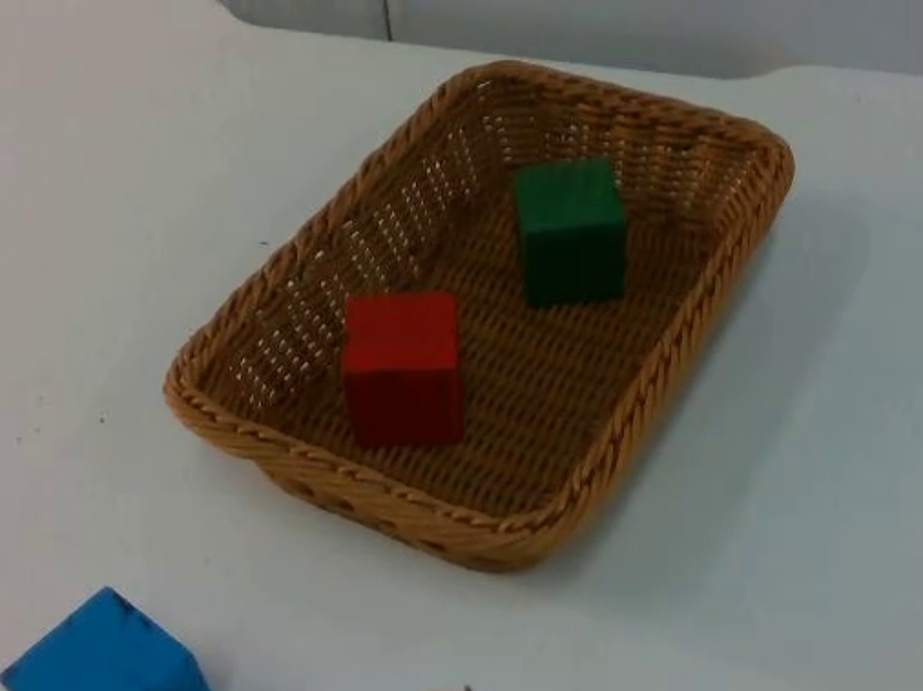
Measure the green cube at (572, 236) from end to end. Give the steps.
True size ~ 6.8 cm
Edges: (565, 164), (580, 301)
Apparent size = sqrt((580 - 565)**2 + (301 - 164)**2) = 138 px
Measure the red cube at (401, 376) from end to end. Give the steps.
True size ~ 6.8 cm
Edges: (396, 294), (406, 445)
Apparent size = sqrt((406 - 396)**2 + (445 - 294)**2) = 151 px
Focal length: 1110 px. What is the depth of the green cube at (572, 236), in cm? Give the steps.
Distance = focal length * true size / apparent size = 1110 * 6.8 / 138 = 54.7 cm
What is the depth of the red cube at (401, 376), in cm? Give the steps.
Distance = focal length * true size / apparent size = 1110 * 6.8 / 151 = 50.0 cm
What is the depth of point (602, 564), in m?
0.48
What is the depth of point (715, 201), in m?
0.58
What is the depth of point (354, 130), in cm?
69.4
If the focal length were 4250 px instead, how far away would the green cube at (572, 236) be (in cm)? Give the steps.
Distance = focal length * true size / apparent size = 4250 * 6.8 / 138 = 209.4 cm
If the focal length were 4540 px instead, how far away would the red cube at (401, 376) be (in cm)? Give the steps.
Distance = focal length * true size / apparent size = 4540 * 6.8 / 151 = 204.5 cm
